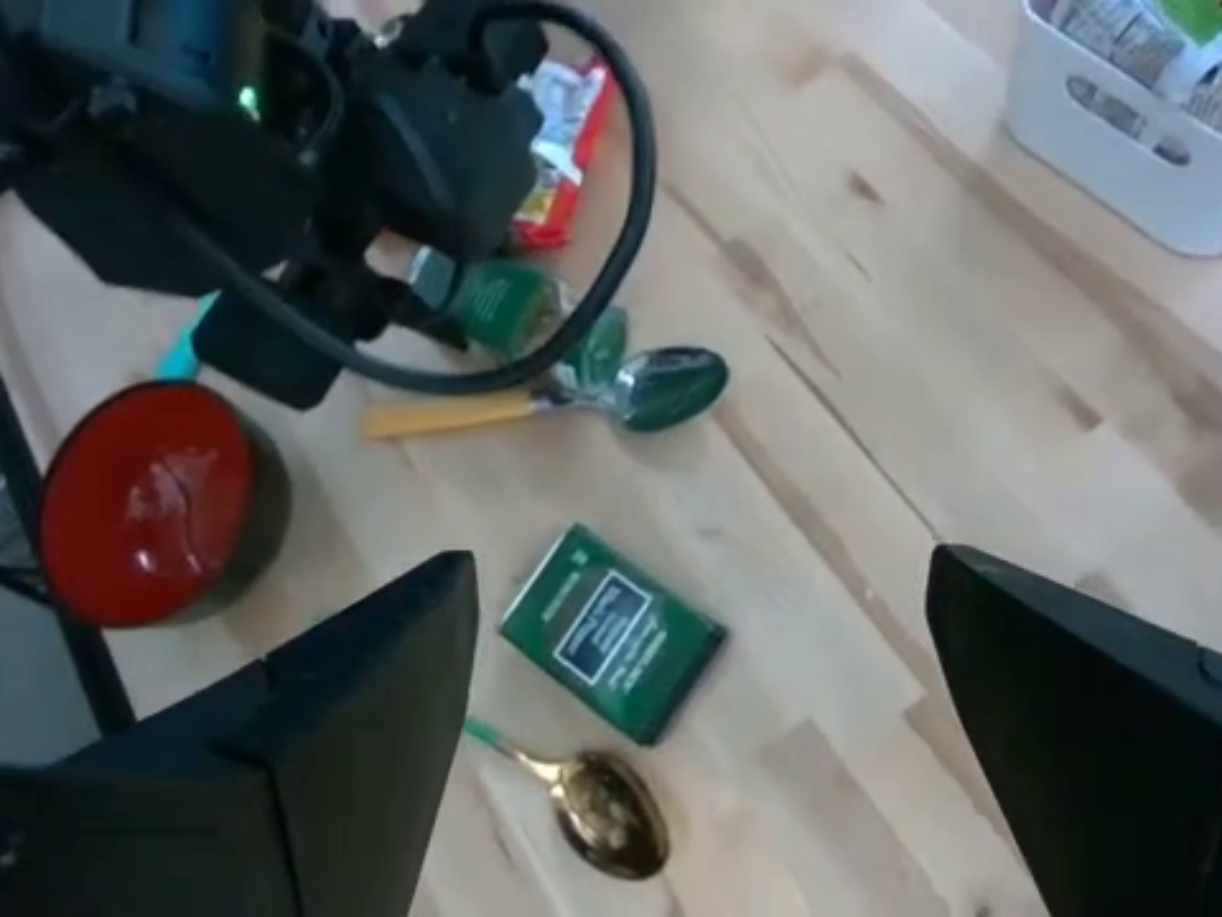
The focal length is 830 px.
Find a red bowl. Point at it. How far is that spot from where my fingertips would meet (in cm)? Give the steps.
Where the fingertips would meet: pixel (721, 594), depth ~ 10.9 cm
Red bowl: pixel (169, 485), depth ~ 39.7 cm
Ahead = object depth - fingertip depth = 39.7 - 10.9 = 28.8 cm
Right of the fingertips ~ -23.7 cm
Down from the fingertips ~ -0.3 cm
Distance = sqrt(ahead**2 + right**2 + down**2) = sqrt(28.8**2 + (-23.7)**2 + (-0.3)**2) = 37.3 cm
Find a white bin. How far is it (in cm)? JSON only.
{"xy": [1202, 202], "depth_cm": 32.4}
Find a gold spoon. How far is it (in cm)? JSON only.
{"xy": [609, 816], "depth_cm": 32.9}
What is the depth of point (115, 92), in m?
0.19
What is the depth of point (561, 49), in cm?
46.6
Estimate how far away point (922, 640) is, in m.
0.34
